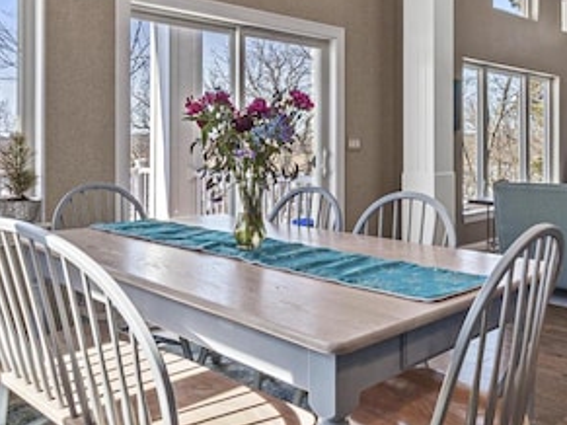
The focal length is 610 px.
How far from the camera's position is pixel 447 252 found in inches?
84.6

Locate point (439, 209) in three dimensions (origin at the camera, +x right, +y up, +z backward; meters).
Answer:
(0.63, 0.02, -2.48)

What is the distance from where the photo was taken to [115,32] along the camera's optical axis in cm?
337

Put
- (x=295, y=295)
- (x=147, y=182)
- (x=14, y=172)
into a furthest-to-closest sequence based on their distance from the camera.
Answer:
(x=147, y=182) → (x=14, y=172) → (x=295, y=295)

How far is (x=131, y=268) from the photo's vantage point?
6.19 feet

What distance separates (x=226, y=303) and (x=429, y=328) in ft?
1.63

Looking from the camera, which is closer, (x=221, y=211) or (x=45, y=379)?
(x=45, y=379)

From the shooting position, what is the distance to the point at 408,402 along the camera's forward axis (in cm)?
173

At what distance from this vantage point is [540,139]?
747cm

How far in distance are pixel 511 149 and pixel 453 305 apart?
598cm

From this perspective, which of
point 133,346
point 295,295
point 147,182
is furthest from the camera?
point 147,182

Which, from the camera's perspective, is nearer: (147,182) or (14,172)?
(14,172)

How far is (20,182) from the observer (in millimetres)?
3000

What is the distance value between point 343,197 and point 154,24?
202 centimetres

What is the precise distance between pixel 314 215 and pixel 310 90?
5.42 ft

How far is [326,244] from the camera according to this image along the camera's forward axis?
229cm

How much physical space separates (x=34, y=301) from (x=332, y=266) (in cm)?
86

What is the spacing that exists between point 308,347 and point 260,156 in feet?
2.77

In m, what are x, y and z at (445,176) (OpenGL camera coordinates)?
(1.30, 0.30, -4.90)

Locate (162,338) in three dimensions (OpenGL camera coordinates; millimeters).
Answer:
(-607, -623, -3161)

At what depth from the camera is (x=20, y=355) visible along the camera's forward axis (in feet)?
5.70

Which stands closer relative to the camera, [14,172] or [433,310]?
[433,310]

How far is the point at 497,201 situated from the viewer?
445cm
